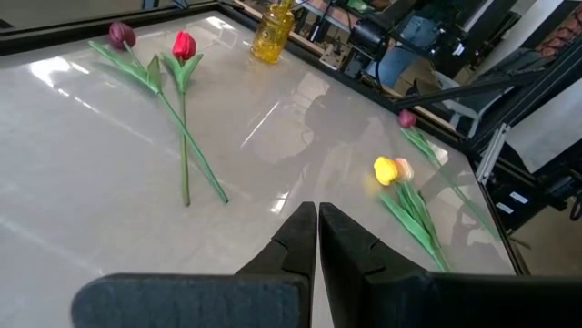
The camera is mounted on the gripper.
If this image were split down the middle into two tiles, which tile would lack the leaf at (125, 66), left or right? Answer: right
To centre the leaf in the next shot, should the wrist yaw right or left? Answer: left
